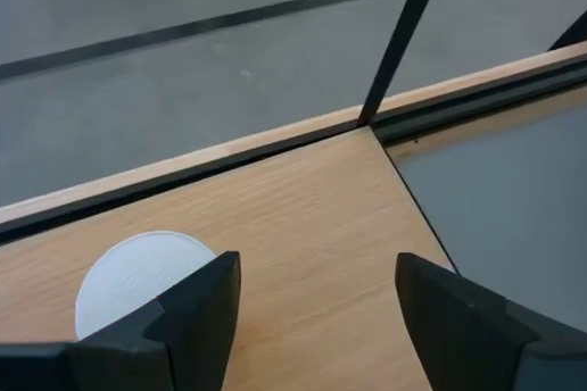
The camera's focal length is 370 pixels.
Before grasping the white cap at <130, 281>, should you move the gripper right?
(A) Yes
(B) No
(B)
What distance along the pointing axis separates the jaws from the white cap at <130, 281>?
0.2 inches
